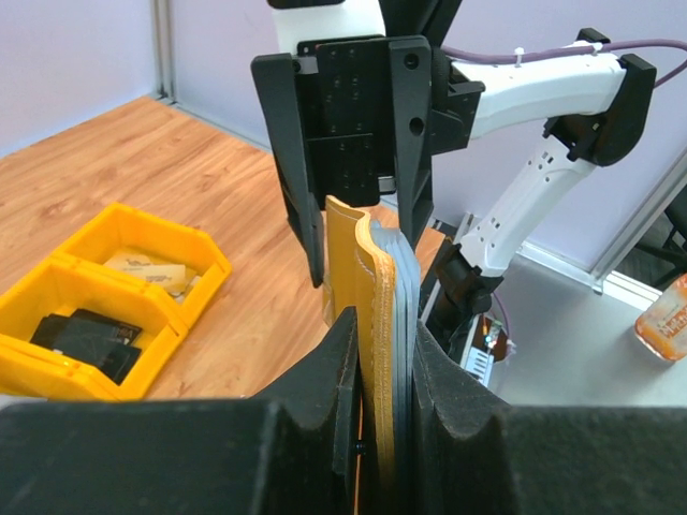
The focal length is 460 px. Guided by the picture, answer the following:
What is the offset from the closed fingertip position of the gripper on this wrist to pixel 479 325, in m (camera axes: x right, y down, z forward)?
(0.211, 0.093, 0.599)

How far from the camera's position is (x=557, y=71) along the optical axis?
1.333 ft

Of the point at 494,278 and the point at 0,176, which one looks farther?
the point at 0,176

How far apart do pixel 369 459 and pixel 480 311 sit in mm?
579

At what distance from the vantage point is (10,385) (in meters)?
0.53

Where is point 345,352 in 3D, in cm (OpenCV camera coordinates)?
(0.1, 2.2, 10.8)

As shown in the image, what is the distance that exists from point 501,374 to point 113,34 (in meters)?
0.93

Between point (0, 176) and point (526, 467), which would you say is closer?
point (526, 467)

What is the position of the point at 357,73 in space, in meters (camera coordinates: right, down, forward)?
(0.008, -0.099, 0.251)

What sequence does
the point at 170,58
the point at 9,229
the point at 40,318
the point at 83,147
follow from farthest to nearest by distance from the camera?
the point at 170,58, the point at 83,147, the point at 9,229, the point at 40,318

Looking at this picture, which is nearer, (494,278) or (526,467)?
(526,467)

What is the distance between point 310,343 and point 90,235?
323 millimetres

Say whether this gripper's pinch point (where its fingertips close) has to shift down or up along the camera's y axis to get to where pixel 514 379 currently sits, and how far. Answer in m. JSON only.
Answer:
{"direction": "down", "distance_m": 0.166}

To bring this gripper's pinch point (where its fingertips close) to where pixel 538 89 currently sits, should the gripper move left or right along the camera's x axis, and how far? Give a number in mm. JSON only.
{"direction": "right", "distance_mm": 162}

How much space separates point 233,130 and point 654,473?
108.3cm

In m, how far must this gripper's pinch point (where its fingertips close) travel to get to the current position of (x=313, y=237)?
0.10

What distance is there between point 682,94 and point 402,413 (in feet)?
2.67

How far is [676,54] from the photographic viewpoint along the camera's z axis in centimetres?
63.4

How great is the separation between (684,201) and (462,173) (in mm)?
1823

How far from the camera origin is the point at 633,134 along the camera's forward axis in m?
0.47

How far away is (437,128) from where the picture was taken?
0.36 metres

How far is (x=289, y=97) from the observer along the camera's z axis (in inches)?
9.59

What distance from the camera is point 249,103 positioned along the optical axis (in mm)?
1034

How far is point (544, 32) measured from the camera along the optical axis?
27.65 inches

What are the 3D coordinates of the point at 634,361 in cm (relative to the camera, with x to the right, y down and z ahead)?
(51.0, 18.1, 75.7)

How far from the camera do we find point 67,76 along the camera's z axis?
2.835 ft

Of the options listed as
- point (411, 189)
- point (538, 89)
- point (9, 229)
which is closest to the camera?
point (411, 189)
